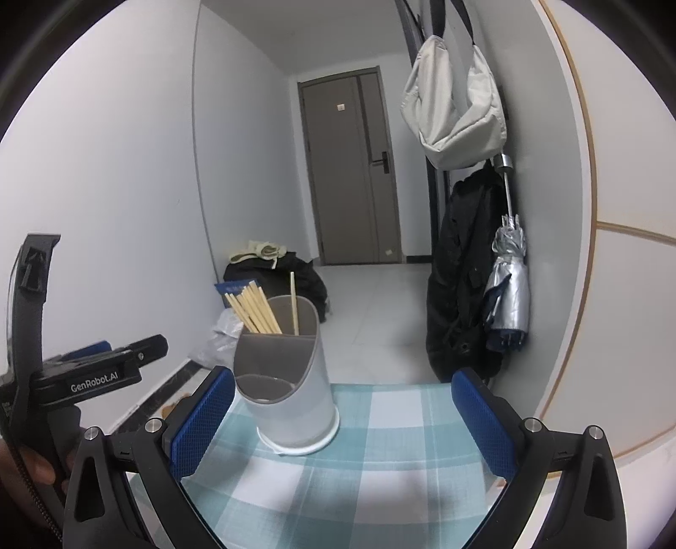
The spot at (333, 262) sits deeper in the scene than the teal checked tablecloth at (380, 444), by 2.46 meters.
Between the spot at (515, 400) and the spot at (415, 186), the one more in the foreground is the spot at (515, 400).
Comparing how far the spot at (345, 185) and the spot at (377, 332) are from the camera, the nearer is the spot at (377, 332).
